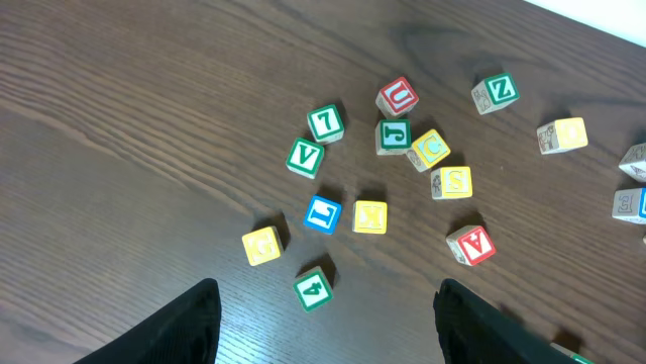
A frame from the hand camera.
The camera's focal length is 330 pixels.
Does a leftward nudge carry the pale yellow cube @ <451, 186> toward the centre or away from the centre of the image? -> toward the centre
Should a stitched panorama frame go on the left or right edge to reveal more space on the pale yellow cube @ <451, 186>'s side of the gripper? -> right
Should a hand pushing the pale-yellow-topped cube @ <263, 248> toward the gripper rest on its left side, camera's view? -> yes
